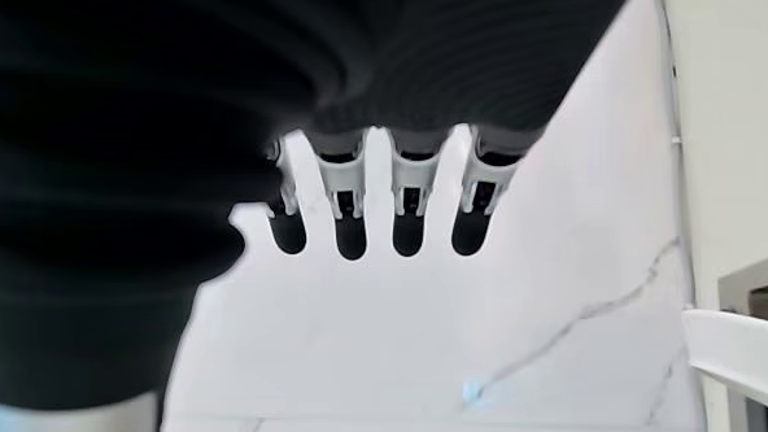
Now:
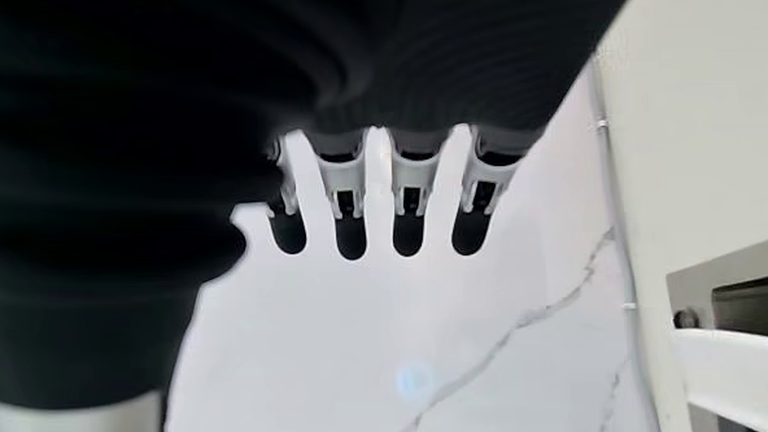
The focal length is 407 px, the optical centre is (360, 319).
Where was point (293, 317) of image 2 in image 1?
[381, 297]
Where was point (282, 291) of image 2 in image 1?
[373, 275]
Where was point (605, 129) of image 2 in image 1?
[678, 144]
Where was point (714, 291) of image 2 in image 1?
[751, 292]
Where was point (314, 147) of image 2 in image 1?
on the gripper
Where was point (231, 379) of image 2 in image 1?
[327, 344]
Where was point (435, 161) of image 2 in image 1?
on the gripper
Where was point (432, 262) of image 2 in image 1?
[505, 257]
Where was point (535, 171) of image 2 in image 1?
[608, 181]
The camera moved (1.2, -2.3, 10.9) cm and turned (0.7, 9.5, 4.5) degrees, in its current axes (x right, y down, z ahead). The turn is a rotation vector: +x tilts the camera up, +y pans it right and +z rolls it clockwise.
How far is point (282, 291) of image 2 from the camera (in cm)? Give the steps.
Same point in image 1: (373, 275)
Lens distortion: small
Without the rotation = (373, 275) rotated by (-0.7, -9.5, -4.5) degrees = (302, 281)
Parallax in x = 302 - 282 = 20 px
Pixels from centre = 302 - 360 = -58 px
Depth = (focal length × move right - pixels from centre × move ahead) / parallax = (407 × 1.2 - (-58) × 10.9) / 20 = (488.4 - (-632.2)) / 20 = 1120.6 / 20 = 56.0 cm
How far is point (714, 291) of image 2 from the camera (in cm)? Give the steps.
Same point in image 1: (751, 292)
Lens distortion: small
Without the rotation = (751, 292) rotated by (-0.7, -9.5, -4.5) degrees = (635, 276)
Parallax in x = 635 - 714 = -79 px
Pixels from centre = 635 - 360 = 275 px
Depth = (focal length × move right - pixels from centre × move ahead) / parallax = (407 × 1.2 - 275 × 10.9) / (-79) = (488.4 - 2997.5) / (-79) = -2509.1 / (-79) = 31.8 cm
